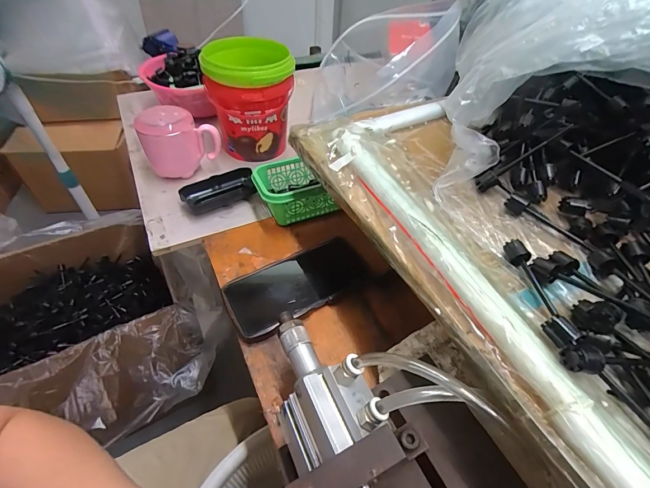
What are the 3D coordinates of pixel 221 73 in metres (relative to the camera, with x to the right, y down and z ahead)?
(-0.144, -0.236, 0.465)

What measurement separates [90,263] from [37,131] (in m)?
0.374

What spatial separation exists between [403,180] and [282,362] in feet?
0.698

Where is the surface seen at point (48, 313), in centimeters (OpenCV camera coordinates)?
(-60.1, 15.0, 72.8)

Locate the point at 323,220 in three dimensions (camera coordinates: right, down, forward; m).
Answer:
(-0.002, -0.033, 0.480)

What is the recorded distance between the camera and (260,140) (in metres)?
0.546

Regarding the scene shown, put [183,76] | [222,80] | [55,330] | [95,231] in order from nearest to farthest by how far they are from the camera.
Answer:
[222,80] → [183,76] → [55,330] → [95,231]

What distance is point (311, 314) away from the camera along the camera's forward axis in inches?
14.59

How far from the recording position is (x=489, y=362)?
0.648 feet

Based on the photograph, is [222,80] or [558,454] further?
[222,80]

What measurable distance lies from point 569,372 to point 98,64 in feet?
6.321

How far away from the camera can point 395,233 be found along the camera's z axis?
0.874ft

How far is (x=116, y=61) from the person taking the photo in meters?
1.444

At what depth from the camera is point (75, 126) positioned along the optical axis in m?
1.361

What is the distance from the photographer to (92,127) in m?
1.354

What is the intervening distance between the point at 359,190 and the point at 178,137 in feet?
1.024

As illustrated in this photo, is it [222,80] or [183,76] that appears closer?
[222,80]

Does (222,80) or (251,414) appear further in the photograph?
(251,414)

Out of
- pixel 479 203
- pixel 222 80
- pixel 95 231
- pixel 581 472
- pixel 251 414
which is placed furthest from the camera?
pixel 95 231

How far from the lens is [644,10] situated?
0.194 meters

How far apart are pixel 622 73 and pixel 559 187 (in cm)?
10.0

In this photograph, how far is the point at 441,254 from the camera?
0.238 metres

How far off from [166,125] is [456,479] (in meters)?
0.507
